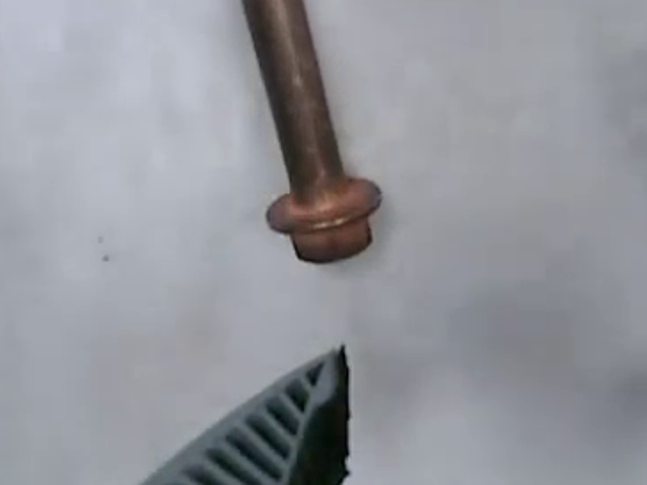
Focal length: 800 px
> Camera-to-bare copper bolt near 288,55 range?
A: 6 centimetres
B: 13 centimetres
C: 3 centimetres
B: 13 centimetres
> If I'm looking through this camera, how far away is the spot at pixel 495,185?
A: 26 centimetres
B: 15 centimetres
C: 75 centimetres
D: 44 centimetres
B: 15 centimetres
> Give me the direct distance from the spot at pixel 422,180 to the bare copper bolt near 288,55.
A: 7 centimetres
B: 4 centimetres
B: 4 centimetres
> What distance separates the spot at pixel 7,176 from the spot at pixel 495,185?
A: 9 centimetres
B: 17 centimetres
C: 5 centimetres
A: 9 centimetres
> Would you say the spot at pixel 176,50 or the spot at pixel 475,404 is farther from the camera?
A: the spot at pixel 475,404
B: the spot at pixel 176,50
A: the spot at pixel 475,404
> What's the depth of the spot at pixel 150,462 in this frame?
A: 9 centimetres
B: 39 centimetres
C: 19 centimetres
C: 19 centimetres
> The spot at pixel 422,180 — depth?
A: 10 centimetres
B: 15 centimetres
B: 15 centimetres
> What's the depth to the spot at pixel 7,176?
A: 28 centimetres
B: 5 centimetres
C: 9 centimetres
D: 16 centimetres
D: 16 centimetres
